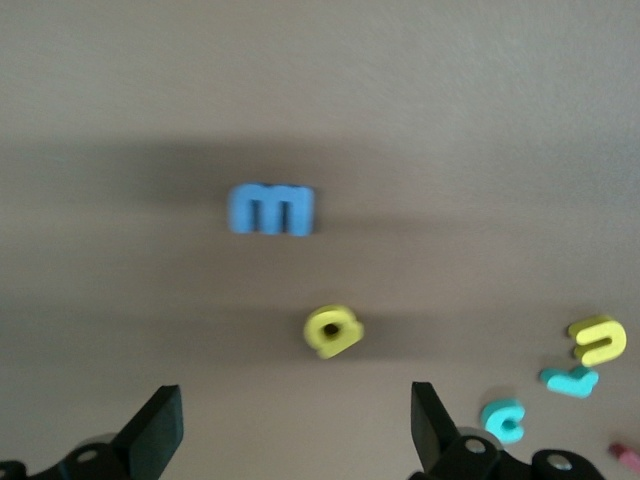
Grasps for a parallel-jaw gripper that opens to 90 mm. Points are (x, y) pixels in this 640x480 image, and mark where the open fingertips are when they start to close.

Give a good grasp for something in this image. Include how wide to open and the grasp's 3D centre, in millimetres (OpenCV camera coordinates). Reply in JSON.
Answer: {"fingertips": [[273, 158], [274, 252]], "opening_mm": 46, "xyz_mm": [-24, -18, 185]}

